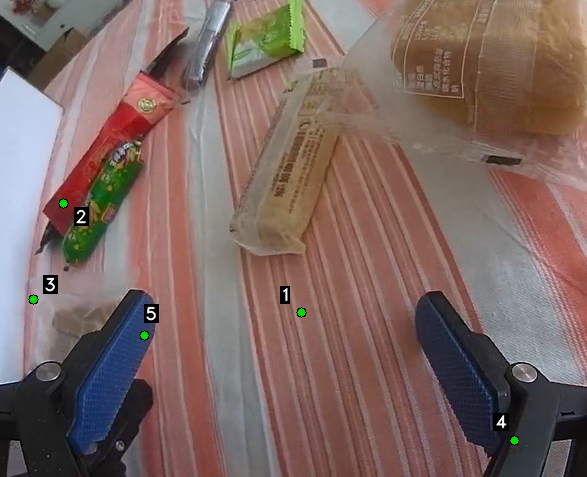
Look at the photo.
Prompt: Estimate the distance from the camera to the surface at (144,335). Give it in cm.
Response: 11 centimetres

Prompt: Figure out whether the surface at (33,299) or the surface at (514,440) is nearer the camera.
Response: The surface at (514,440)

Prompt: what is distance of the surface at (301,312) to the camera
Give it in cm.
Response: 15 centimetres

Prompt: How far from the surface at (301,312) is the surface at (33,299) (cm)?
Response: 25 centimetres

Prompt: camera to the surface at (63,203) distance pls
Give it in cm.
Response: 23 centimetres

